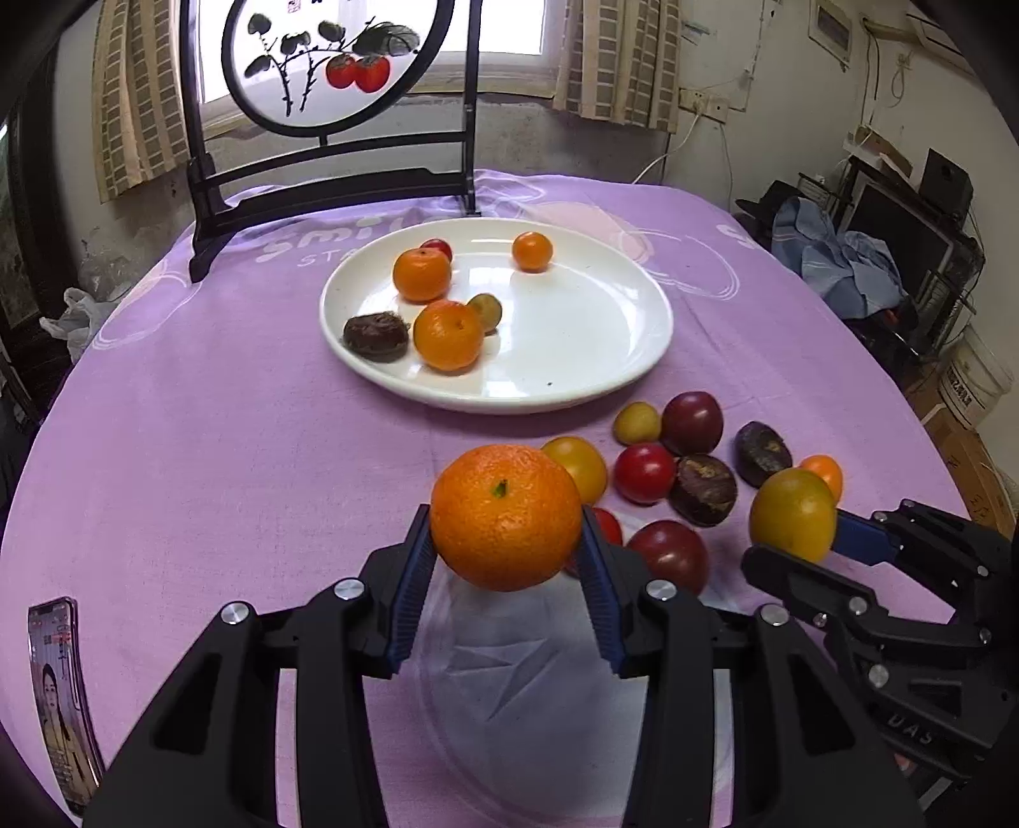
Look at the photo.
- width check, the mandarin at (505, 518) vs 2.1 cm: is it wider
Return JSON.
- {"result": true}
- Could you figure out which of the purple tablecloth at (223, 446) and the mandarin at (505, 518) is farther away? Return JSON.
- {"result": "purple tablecloth"}
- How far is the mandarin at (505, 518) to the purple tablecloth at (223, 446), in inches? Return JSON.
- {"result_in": 8.0}
